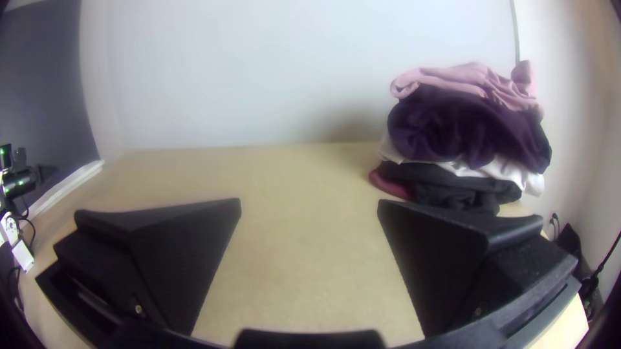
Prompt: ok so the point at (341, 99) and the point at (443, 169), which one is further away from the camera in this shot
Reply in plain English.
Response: the point at (341, 99)

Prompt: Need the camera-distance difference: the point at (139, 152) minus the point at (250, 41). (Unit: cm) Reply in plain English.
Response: Close to 12.6 cm.

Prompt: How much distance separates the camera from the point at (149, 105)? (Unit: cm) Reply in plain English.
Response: Roughly 78.8 cm.

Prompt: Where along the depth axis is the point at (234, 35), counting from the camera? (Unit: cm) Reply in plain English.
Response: 61.6 cm or so.

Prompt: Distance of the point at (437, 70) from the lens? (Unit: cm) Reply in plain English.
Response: The depth is 29.3 cm.

